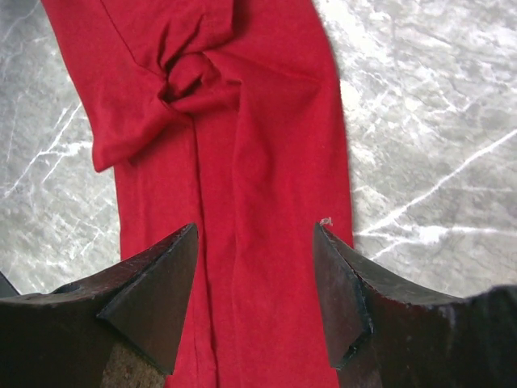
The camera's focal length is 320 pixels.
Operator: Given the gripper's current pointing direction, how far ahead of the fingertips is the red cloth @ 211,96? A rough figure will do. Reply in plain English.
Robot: The approach-axis offset between the TCP and the red cloth @ 211,96 is 17 cm.
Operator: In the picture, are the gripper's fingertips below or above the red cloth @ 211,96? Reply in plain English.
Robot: The gripper's fingertips appear below the red cloth @ 211,96 in the picture.
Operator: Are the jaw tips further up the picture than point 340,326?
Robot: Yes.
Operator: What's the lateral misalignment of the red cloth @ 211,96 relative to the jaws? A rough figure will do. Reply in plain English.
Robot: For the fingers to line up with the red cloth @ 211,96, the hand should shift 4 cm left.
